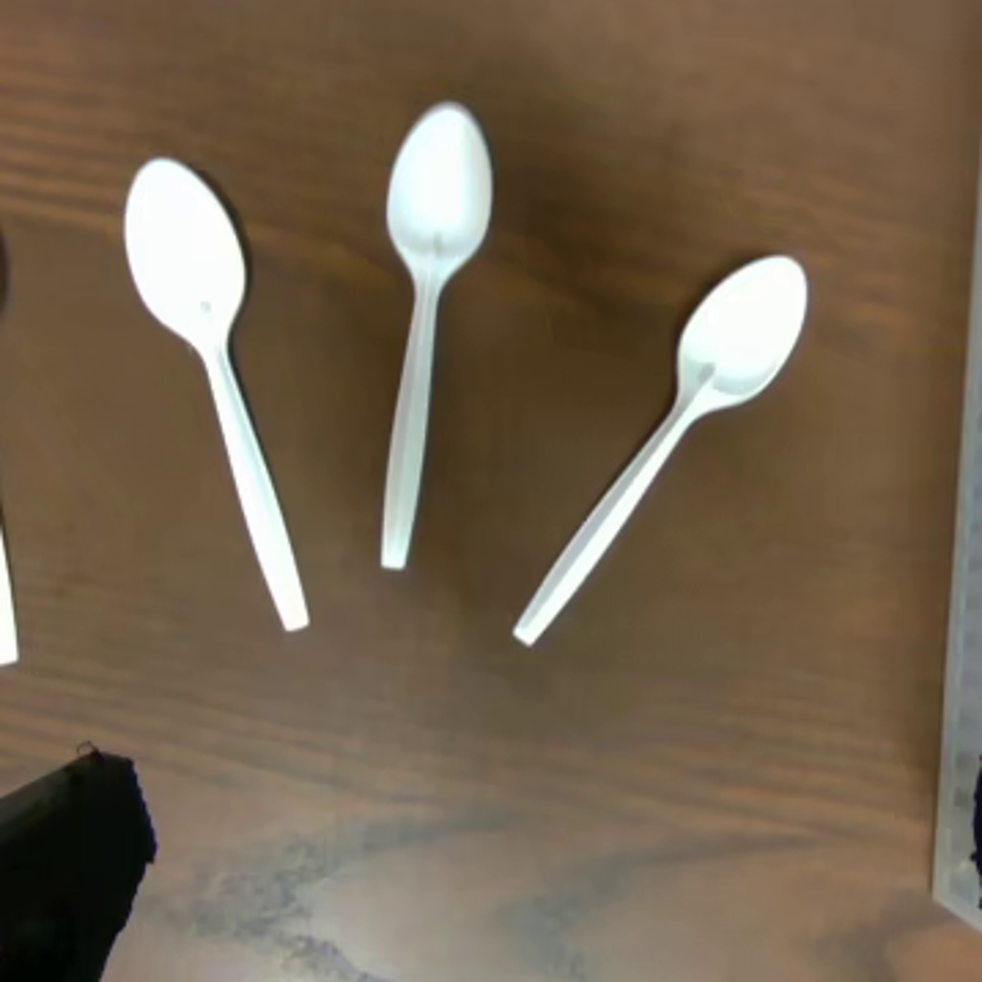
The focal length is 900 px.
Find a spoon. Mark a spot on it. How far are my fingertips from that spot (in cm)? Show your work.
Where the fingertips would meet: at (541, 807), depth ≈ 9.5 cm
Spoon: at (747, 322), depth ≈ 33.0 cm
Ahead = object depth - fingertip depth = 33.0 - 9.5 = 23.5 cm
Right of the fingertips ≈ 7.4 cm
Down from the fingertips ≈ -9.6 cm
Straight-line distance = √(ahead² + right² + down²) = √(23.5² + 7.4² + (-9.6)²) = 26.4 cm
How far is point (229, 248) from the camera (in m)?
0.316
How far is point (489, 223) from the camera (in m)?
0.337
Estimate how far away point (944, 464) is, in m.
0.339
